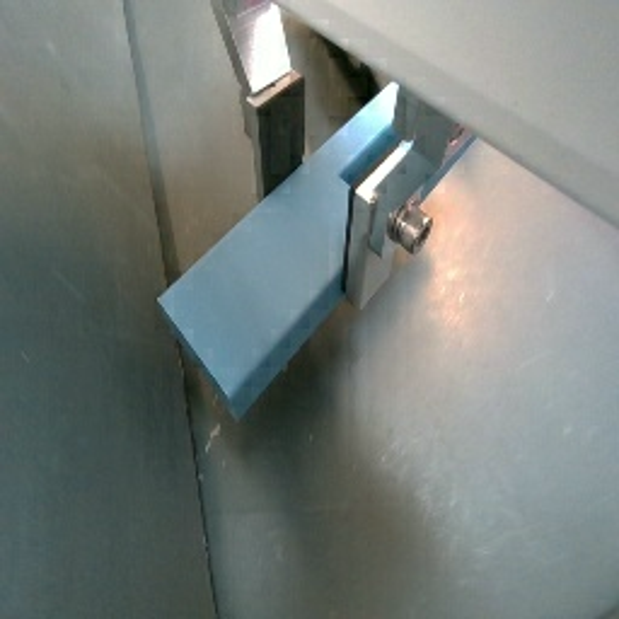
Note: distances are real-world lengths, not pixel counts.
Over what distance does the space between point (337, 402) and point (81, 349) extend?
0.095 metres

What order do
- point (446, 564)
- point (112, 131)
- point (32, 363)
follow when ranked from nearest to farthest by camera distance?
point (32, 363) < point (446, 564) < point (112, 131)

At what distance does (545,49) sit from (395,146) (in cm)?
12.4

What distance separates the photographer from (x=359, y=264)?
12.9 cm

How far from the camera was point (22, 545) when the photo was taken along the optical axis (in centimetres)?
8.8

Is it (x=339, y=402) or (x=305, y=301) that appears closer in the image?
(x=305, y=301)

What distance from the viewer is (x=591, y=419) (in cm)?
15.4

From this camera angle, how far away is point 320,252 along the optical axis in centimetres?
14.2

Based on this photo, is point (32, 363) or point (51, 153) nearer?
point (32, 363)

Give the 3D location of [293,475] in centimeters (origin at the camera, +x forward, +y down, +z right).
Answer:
(14.3, 4.7, -0.3)

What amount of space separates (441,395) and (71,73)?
0.216 m

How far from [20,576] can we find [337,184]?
137 mm

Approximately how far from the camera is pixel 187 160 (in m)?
0.221

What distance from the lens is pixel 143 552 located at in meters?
0.107

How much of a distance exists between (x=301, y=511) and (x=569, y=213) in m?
0.190

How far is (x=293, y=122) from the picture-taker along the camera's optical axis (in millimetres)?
149

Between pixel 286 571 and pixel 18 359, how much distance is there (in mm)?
97

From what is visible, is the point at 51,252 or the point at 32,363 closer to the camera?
the point at 32,363

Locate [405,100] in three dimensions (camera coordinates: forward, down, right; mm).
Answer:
(115, -48, 31)

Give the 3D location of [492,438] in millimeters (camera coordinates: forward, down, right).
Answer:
(150, 39, 76)

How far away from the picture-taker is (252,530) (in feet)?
0.438

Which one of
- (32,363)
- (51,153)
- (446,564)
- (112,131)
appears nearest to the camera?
(32,363)

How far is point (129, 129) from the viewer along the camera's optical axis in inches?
8.06
